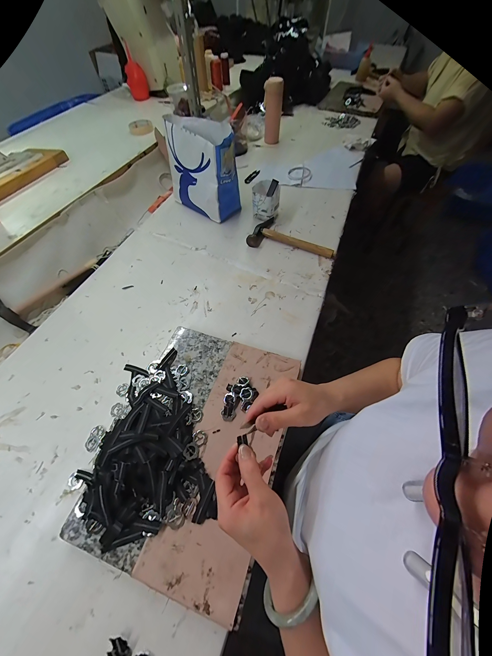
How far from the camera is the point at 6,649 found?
0.30 m

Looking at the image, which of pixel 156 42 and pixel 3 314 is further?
pixel 156 42

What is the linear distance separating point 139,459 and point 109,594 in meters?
0.18

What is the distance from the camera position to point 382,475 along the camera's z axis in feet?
0.77

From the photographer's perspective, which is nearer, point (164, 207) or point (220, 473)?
point (220, 473)

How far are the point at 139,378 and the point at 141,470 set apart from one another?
184 mm

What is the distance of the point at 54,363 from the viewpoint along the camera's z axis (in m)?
0.51

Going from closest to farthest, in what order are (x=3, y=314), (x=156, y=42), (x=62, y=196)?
(x=3, y=314), (x=62, y=196), (x=156, y=42)

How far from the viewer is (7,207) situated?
649 mm

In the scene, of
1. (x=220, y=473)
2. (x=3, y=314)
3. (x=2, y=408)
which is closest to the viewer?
(x=220, y=473)

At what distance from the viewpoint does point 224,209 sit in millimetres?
713

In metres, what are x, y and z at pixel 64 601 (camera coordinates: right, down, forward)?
(-0.249, 0.376, 0.323)

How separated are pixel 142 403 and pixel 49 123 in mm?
1527

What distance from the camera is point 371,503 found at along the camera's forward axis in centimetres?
22.9

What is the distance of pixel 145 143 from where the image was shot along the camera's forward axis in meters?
0.81

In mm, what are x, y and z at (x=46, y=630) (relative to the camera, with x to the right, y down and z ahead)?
(-265, 400, 312)

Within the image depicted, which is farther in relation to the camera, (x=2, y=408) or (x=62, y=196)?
(x=62, y=196)

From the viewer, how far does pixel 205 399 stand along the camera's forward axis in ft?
1.44

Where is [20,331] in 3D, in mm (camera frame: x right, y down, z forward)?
(-556, 9, 579)

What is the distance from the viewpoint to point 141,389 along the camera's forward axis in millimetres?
446

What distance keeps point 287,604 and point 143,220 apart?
950 millimetres

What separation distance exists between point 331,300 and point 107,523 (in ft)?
3.96

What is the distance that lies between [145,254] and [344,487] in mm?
697
